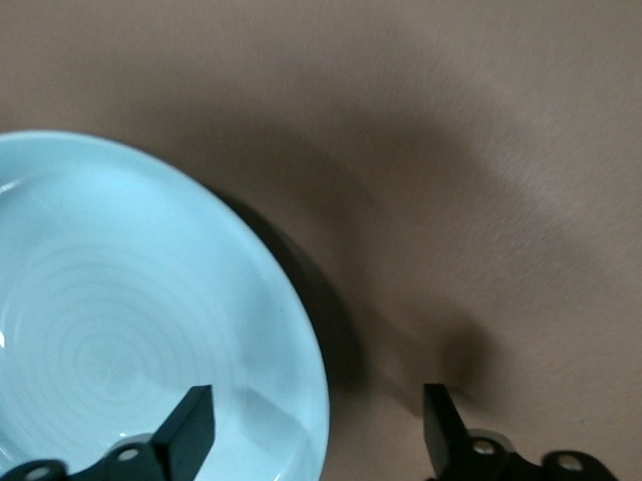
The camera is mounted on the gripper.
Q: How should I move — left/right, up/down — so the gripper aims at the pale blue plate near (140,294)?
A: Left 6.8 cm; up 4.1 cm
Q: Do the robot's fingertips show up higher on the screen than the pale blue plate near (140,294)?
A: No
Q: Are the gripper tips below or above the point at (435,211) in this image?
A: Below
